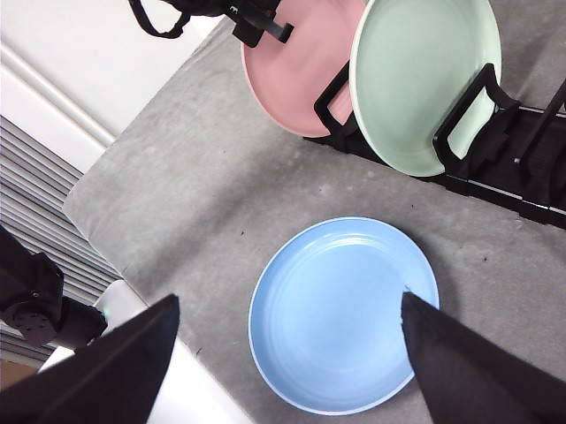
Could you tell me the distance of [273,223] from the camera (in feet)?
1.739

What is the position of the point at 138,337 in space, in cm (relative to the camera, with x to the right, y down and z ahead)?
(-3.6, 3.0, 9.5)

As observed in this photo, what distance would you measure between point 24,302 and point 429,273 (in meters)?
0.450

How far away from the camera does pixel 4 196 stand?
54.02 inches

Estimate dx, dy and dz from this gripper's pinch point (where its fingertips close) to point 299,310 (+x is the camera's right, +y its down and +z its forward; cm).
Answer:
(0.9, 7.9, 30.9)

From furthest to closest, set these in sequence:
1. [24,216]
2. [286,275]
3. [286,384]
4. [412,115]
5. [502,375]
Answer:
1. [24,216]
2. [286,275]
3. [412,115]
4. [286,384]
5. [502,375]

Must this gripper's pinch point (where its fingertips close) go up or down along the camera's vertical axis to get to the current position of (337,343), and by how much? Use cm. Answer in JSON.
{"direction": "down", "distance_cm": 10.1}

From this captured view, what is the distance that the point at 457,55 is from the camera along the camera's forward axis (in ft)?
1.389

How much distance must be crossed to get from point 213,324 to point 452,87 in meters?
0.387

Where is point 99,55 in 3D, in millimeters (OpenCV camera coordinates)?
(-673, -551, 1416)

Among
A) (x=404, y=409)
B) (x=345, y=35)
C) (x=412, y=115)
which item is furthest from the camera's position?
(x=345, y=35)

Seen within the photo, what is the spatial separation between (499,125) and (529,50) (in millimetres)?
135

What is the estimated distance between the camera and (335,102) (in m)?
0.532

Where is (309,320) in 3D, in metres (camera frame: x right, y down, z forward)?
(0.021, 0.116, 0.420)

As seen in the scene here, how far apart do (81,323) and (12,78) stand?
1109 millimetres

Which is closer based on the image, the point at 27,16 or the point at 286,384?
the point at 286,384

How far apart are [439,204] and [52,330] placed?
0.495m

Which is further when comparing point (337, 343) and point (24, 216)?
point (24, 216)

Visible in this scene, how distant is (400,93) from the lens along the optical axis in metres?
0.398

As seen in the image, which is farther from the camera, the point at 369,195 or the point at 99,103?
the point at 99,103

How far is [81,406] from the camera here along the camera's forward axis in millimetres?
75

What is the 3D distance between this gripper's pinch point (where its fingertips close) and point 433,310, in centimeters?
4.1

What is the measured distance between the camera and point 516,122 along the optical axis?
426mm

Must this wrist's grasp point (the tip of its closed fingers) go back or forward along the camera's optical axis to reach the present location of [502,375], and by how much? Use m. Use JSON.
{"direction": "back", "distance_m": 0.047}

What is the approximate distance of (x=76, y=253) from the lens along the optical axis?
162.3cm

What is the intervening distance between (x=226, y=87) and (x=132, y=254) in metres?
0.365

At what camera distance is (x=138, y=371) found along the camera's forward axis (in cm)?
9.6
